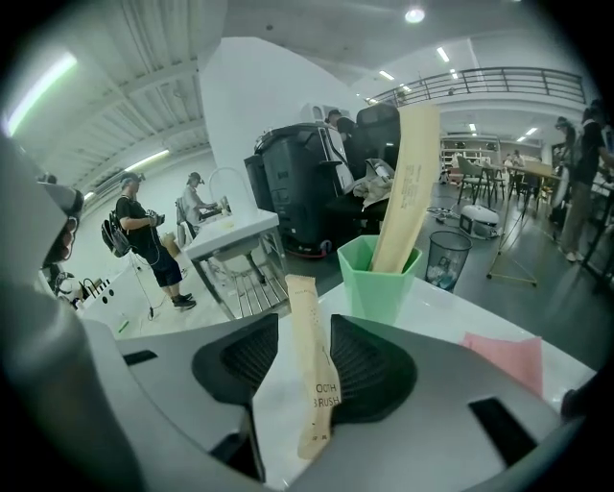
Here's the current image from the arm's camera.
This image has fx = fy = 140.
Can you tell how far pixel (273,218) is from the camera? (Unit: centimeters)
Approximately 72 centimeters
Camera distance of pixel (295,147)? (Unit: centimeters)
Approximately 92 centimeters
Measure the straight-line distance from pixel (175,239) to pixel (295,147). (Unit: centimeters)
Approximately 454 centimeters
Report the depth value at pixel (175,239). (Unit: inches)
Approximately 134 inches
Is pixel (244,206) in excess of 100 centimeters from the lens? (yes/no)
Yes
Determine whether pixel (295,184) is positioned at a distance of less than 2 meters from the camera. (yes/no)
Yes
